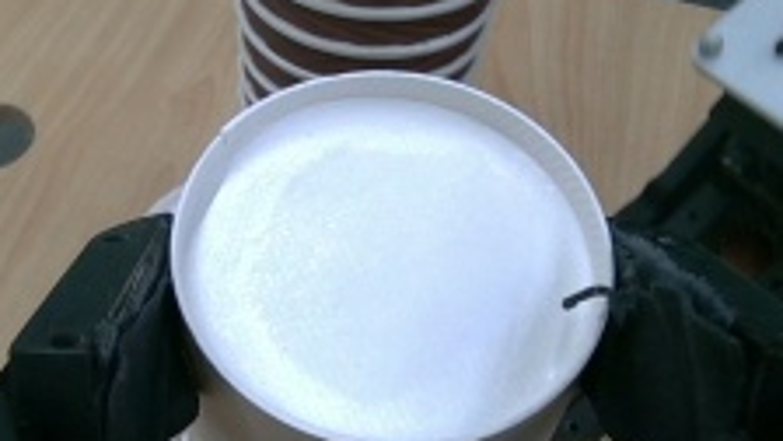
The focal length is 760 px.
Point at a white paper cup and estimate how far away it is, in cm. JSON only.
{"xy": [393, 239], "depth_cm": 9.9}
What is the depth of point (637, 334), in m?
0.09
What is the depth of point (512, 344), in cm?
9.2
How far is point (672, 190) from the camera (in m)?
0.24
